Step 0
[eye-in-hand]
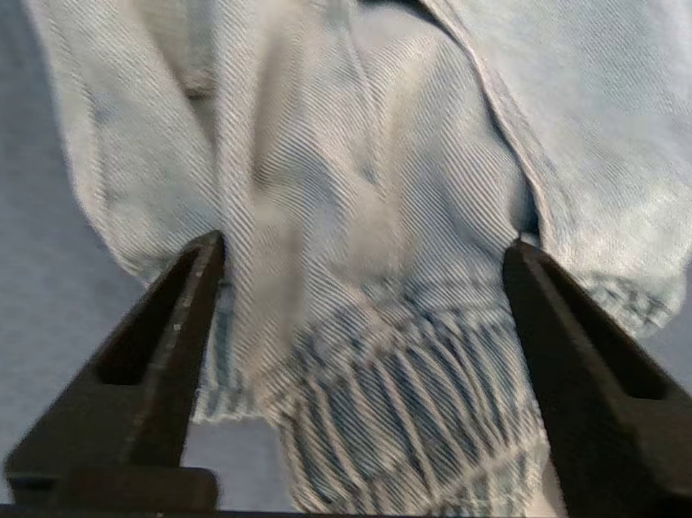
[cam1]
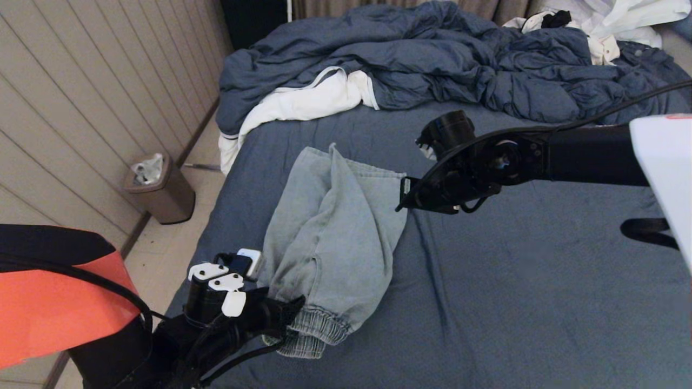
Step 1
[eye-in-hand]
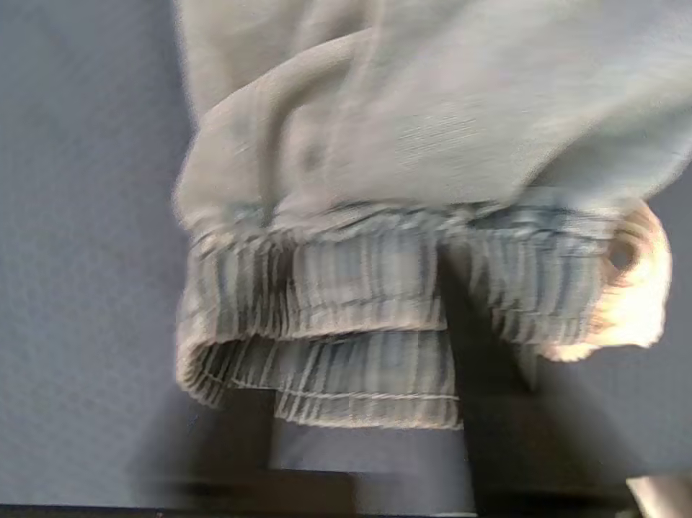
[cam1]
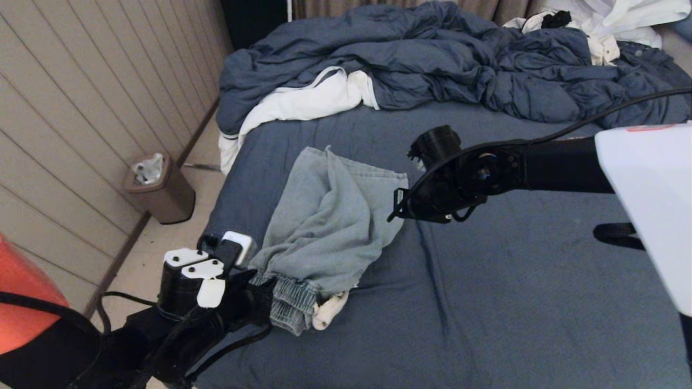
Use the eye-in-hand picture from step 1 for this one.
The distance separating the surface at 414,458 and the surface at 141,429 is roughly 14.4 cm.
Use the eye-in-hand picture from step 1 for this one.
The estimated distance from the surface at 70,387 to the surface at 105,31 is 17.8 cm.
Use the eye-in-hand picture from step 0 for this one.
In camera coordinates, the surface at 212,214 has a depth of 14.3 cm.
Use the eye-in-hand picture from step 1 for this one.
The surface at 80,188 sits 23.0 cm from the camera.
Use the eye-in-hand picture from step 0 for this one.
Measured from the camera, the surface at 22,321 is 16.0 cm away.
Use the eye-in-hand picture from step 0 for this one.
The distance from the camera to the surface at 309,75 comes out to 14.6 cm.
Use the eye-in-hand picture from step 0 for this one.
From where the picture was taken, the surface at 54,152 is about 16.2 cm away.
